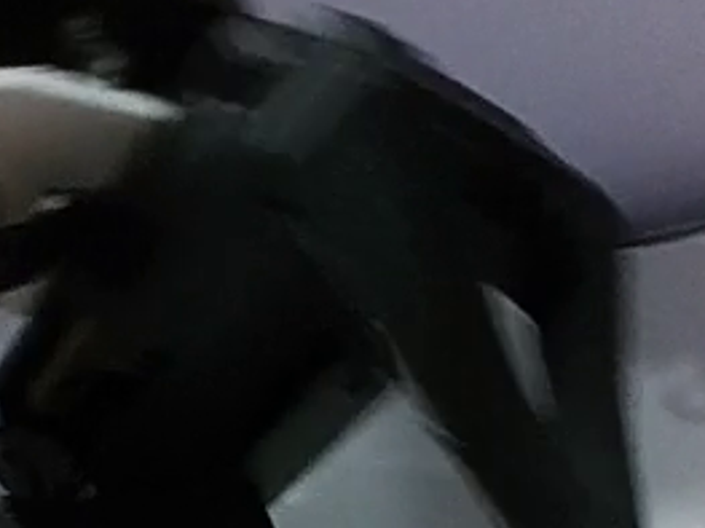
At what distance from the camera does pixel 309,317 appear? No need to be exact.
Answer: 16 centimetres.
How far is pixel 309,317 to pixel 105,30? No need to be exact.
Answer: 8 centimetres.
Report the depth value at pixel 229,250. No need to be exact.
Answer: 14 centimetres.
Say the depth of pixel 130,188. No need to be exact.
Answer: 15 centimetres.
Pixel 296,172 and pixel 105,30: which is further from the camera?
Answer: Pixel 105,30.
